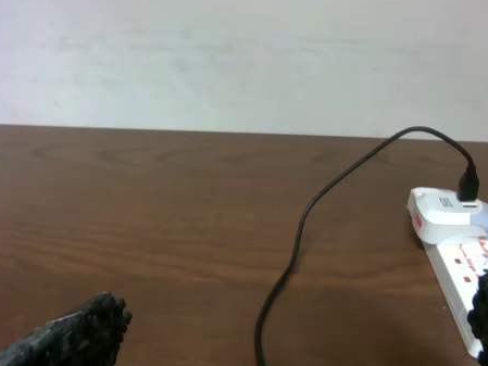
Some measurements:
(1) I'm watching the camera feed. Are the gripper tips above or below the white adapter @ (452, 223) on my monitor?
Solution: In the photo, the gripper tips are below the white adapter @ (452, 223).
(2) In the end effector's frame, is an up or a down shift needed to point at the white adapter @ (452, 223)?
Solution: You'd move down.
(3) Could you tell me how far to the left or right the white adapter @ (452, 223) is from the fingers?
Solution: Something like 0.151 metres to the right.
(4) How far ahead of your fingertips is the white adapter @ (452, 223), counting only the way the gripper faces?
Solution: I'd say 0.209 metres.
